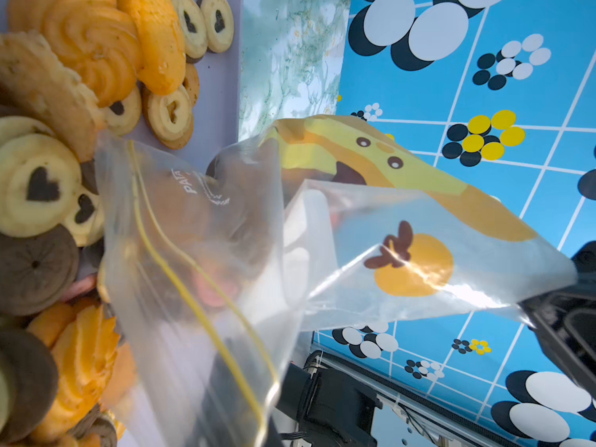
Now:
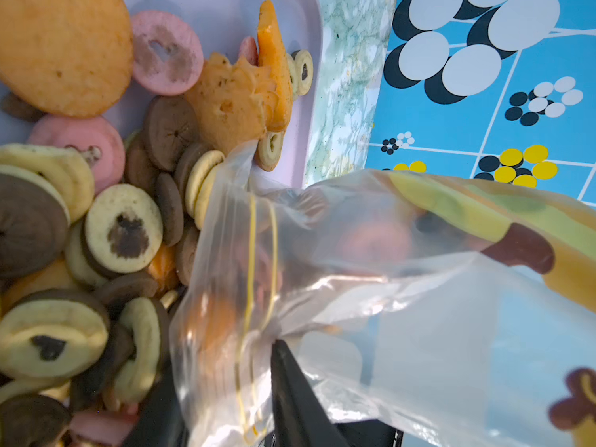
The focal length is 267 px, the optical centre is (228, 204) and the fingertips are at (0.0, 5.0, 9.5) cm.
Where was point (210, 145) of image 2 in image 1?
[12, 111]
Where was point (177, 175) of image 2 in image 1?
out of view
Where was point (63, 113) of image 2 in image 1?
out of view
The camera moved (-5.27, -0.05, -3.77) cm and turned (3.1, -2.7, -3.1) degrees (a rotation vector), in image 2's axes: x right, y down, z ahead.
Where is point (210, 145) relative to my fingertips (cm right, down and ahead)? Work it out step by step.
Same point in image 1: (12, 111)
Lens distortion: small
Without the rotation = (12, 111) rotated by (-3.1, 2.7, 3.1) degrees = (40, 119)
Disparity in x = 40 - 210 = -170 px
Pixels from centre = 40 - 228 = -188 px
Depth = (focal length · move right - pixels from centre · move ahead) / disparity = (267 · (-5.27) - (-188) · (-3.77)) / (-170) = (-1407.09 - 708.76) / (-170) = -2115.85 / (-170) = 12.4 cm
Right of the camera ≈ -0.8 cm
Down from the camera ≈ -2.6 cm
Offset = (right, down, depth) - fingertips = (-0.8, -2.6, 12.4) - (0.0, 5.0, 9.5) = (-0.8, -7.6, 2.9) cm
Between the fingers? no
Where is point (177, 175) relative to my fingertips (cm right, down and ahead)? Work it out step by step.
Same point in image 1: out of view, so can't triangulate
Depth ≈ 11.4 cm
Right of the camera = (x - centre x) · depth / focal length = (177 - 228) · 11.4 / 267 = -2.2 cm
Down from the camera = (y - centre y) · depth / focal length = (175 - 204) · 11.4 / 267 = -1.2 cm
Offset = (right, down, depth) - fingertips = (-2.2, -1.2, 11.4) - (0.0, 5.0, 9.5) = (-2.2, -6.2, 1.9) cm
Between the fingers? no
